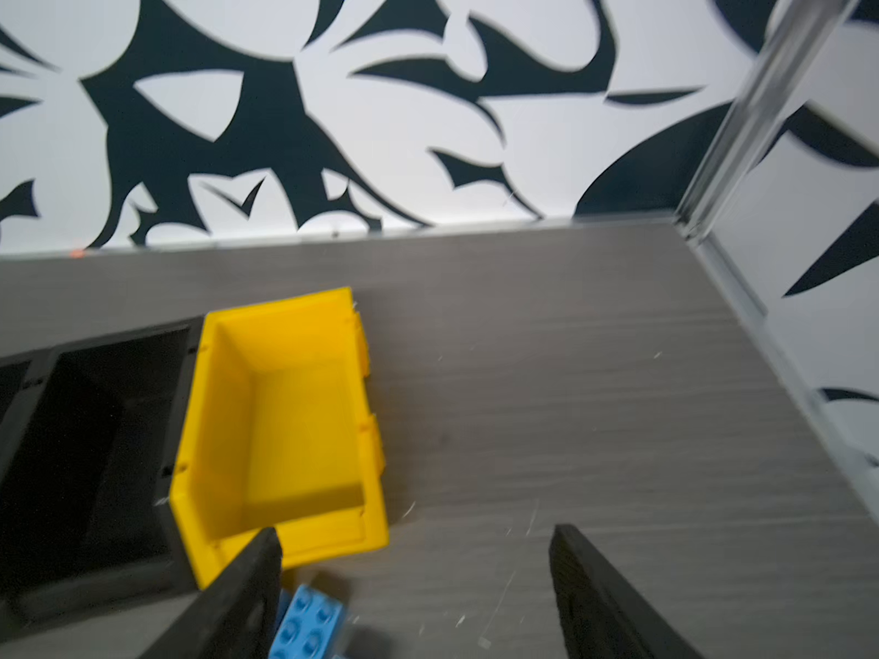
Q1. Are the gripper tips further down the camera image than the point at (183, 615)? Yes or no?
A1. No

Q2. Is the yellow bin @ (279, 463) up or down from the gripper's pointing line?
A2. Down

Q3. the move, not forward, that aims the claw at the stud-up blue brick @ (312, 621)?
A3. Left: 65 mm and down: 167 mm

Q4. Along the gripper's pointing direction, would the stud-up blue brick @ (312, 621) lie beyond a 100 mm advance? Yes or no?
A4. No

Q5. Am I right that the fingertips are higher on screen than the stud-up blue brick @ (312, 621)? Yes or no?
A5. Yes

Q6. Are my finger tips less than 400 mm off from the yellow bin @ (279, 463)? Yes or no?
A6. Yes

